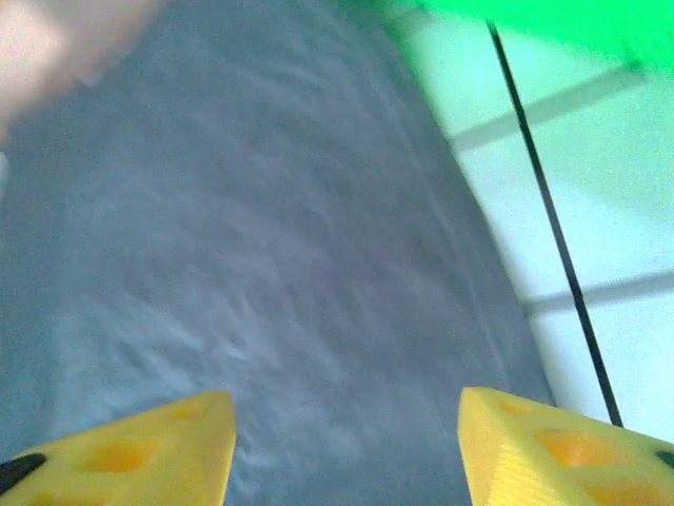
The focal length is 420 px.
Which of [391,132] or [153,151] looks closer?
[391,132]

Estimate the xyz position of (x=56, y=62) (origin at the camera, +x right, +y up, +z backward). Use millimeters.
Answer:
(-357, 248, -525)

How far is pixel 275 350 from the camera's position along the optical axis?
0.918 feet

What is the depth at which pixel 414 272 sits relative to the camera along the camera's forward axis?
0.785 ft

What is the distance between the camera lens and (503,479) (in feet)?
0.23

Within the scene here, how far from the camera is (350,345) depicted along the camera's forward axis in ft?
0.82

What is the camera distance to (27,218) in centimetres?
38.6

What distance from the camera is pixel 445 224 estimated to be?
9.26 inches

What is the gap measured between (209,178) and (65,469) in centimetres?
26.7

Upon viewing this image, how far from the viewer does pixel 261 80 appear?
295mm

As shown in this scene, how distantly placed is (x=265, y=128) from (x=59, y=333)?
244 mm

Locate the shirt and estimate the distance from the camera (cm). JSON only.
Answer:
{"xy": [274, 253], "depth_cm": 29.5}

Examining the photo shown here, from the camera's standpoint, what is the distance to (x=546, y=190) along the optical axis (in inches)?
8.28

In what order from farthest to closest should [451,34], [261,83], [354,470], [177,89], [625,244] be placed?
[177,89] > [261,83] > [451,34] > [354,470] > [625,244]

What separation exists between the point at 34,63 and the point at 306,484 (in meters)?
0.60

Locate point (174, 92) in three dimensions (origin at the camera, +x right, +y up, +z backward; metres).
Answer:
(-0.128, 0.130, -0.325)

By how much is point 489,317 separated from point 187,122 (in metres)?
0.26

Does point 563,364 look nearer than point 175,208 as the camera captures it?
Yes
